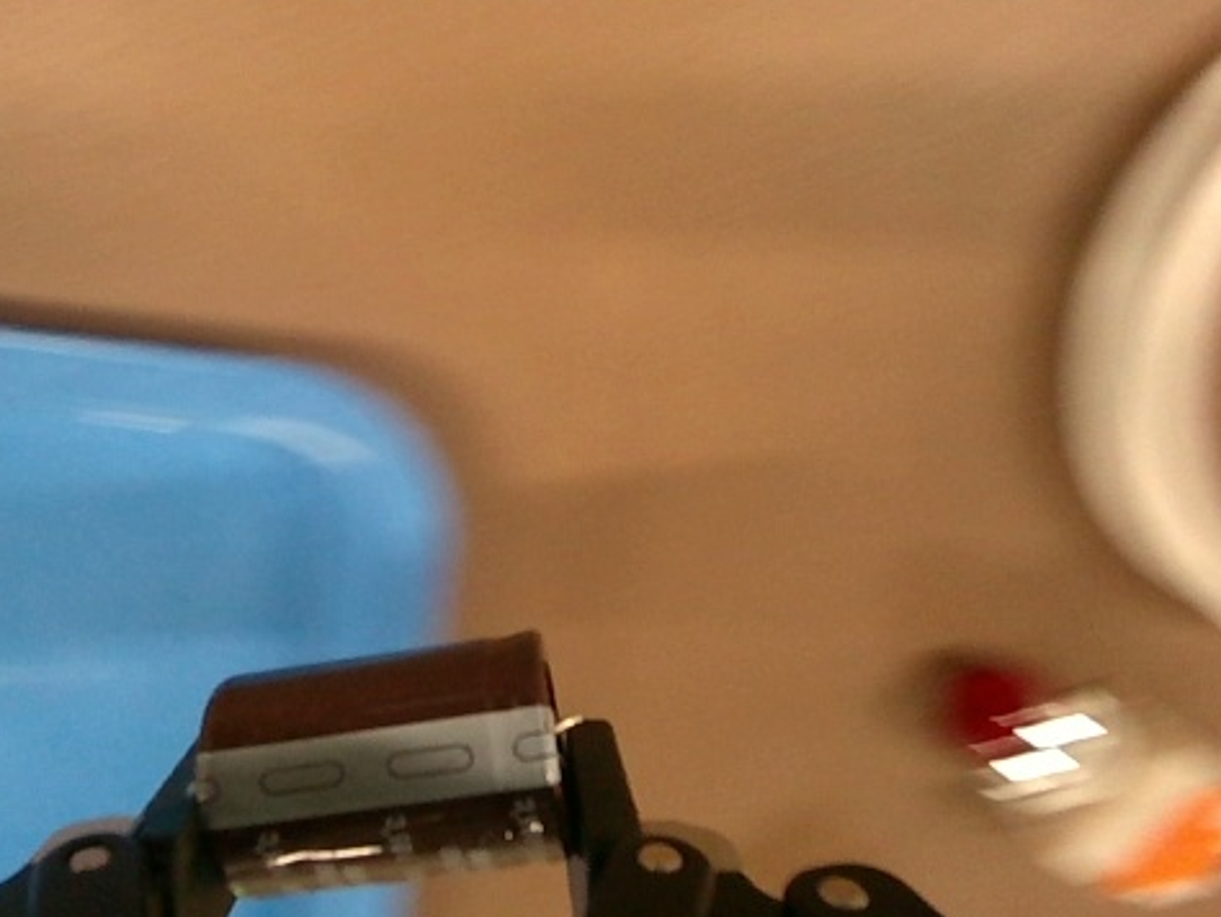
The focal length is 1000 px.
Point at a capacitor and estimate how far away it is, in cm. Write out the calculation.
Position in the image: (400, 766)
Opposite edges: (194, 792), (554, 744)
Size in pixels = sqrt((554 - 194)^2 + (792 - 744)^2) = 363 px
Real size: about 4.8 cm
Depth = focal length * real size / size in pixels = 1000 * 4.8 / 363 = 13.2 cm
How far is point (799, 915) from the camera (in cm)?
10.5
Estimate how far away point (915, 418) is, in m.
0.231
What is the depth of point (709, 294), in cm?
22.1
